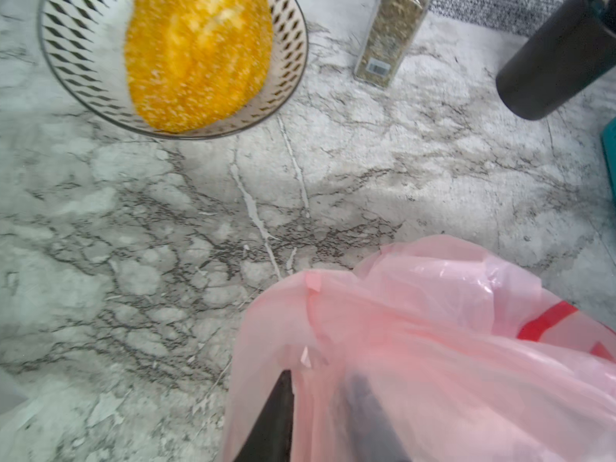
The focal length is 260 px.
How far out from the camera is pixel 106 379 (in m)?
0.178

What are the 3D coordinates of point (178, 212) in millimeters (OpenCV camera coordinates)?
(-105, -14, 214)

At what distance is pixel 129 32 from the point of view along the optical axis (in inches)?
7.05

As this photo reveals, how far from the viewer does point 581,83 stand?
0.254 meters

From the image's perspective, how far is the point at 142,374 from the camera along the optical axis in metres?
0.182

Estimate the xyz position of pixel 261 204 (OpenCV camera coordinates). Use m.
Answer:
(-0.039, -0.021, 0.227)

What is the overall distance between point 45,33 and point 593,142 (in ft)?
1.843

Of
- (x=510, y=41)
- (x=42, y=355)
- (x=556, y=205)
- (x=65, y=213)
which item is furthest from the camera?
(x=510, y=41)

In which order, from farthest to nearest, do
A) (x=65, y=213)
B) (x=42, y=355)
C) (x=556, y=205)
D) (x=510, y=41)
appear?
(x=510, y=41), (x=556, y=205), (x=65, y=213), (x=42, y=355)

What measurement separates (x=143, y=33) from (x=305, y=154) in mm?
138

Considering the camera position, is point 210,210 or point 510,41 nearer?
point 210,210

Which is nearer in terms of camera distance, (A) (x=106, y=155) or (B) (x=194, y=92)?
(B) (x=194, y=92)

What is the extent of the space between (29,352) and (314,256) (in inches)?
7.98

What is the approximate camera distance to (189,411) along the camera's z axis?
7.08 inches

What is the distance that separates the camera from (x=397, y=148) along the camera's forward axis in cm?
26.4

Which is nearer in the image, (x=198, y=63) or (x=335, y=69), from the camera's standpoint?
(x=198, y=63)

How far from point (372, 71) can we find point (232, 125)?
0.498 ft

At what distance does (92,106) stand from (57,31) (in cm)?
7.5

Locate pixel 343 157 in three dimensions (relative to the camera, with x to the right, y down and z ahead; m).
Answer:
(0.035, -0.066, 0.251)

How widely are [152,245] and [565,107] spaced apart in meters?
0.492

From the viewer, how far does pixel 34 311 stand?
183 millimetres

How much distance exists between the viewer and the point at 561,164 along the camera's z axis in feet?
0.963

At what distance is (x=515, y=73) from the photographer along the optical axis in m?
0.288
